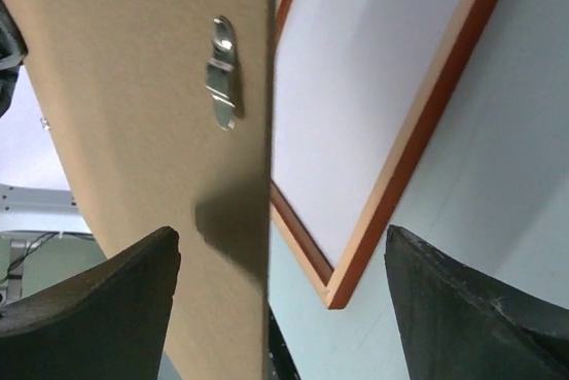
With respect to the fingers, the small metal turn clip is located on the left.
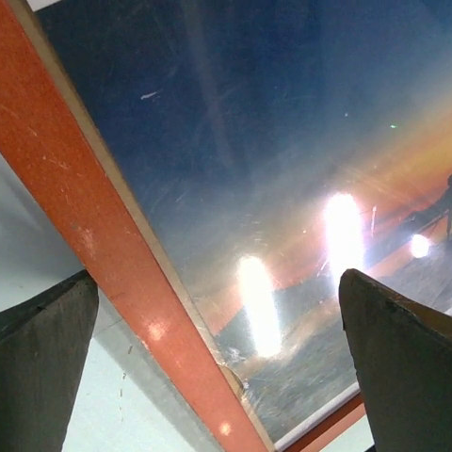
With respect to the fingers, the rail seen at column 56, row 180 is located on the left.
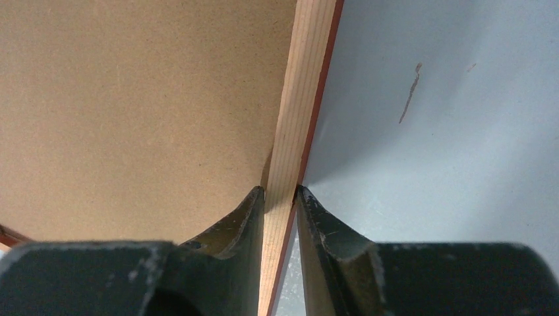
With respect to the fingers, the board seen at column 131, row 111 is located on the left.
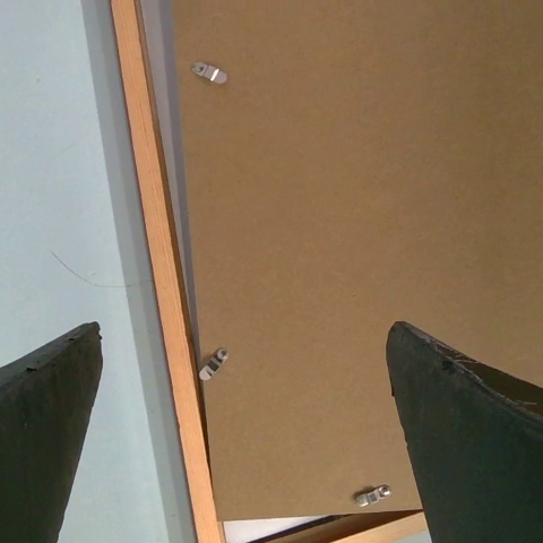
With respect to the fingers, the frame rail seen at column 156, row 260 is located on the left.
